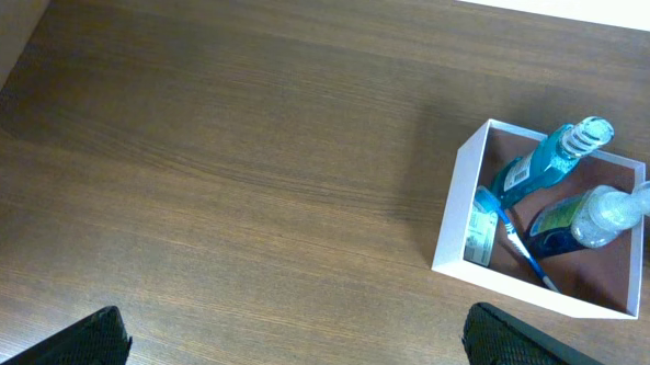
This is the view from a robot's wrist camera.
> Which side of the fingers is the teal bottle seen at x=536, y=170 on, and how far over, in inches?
10.7 in to the right
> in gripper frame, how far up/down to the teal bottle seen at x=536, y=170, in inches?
3.1 in down
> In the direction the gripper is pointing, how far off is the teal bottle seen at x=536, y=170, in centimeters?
31.1 cm
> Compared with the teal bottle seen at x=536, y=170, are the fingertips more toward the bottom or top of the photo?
bottom
